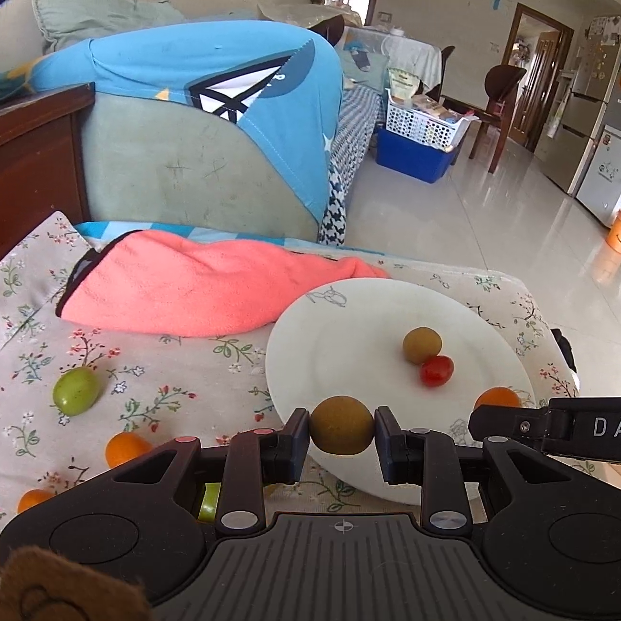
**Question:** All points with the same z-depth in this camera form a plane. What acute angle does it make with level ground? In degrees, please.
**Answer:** 51

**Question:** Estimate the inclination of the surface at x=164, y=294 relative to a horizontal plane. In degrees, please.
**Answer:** 14

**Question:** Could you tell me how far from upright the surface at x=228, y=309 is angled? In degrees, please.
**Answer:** 58

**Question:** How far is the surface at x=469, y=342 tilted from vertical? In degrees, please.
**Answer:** 74

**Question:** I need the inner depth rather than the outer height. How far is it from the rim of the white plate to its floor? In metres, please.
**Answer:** 0.013

